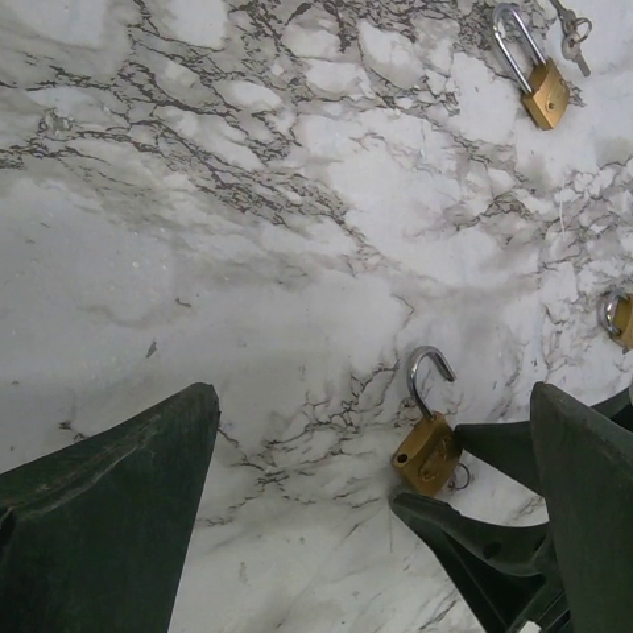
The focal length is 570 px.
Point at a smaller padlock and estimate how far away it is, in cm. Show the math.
Position in the image: (627, 319)
Opposite edges: (624, 292), (624, 351)
Size in the image = 351 - 292 = 59 px
Real size ≈ 4.5 cm
Depth = focal length × real size / size in the image = 570 × 4.5 / 59 = 43.5 cm
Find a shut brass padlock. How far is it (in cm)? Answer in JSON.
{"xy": [545, 92], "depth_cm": 32.0}
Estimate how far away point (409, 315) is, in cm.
28.4
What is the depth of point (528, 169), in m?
0.335
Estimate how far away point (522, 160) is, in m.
0.331
